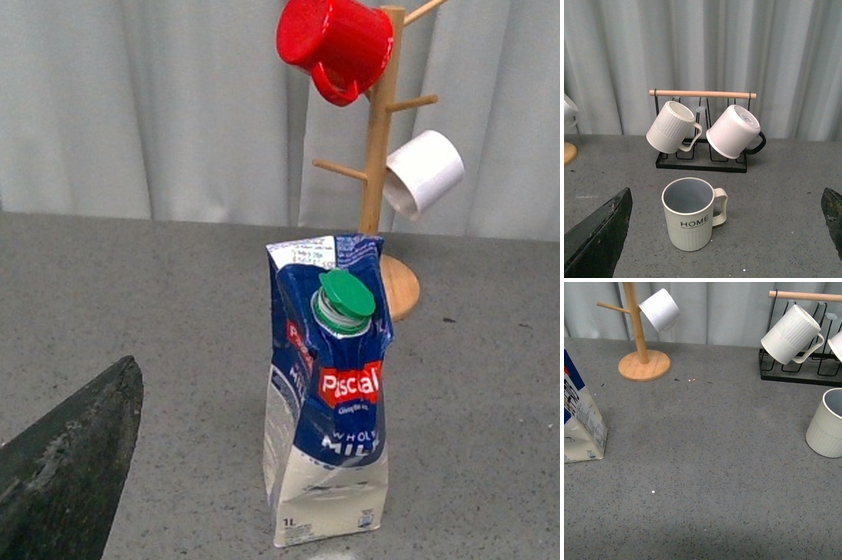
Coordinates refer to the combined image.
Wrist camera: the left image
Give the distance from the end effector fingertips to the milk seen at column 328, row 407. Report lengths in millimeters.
173
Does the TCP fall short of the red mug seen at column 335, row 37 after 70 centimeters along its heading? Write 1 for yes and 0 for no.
0
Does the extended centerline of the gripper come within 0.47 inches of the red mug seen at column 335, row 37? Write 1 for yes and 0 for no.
0
